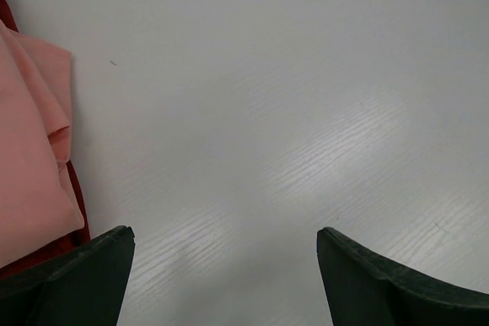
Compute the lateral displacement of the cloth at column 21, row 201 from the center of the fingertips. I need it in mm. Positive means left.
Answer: 125
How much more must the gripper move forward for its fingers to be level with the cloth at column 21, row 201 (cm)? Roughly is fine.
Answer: 4
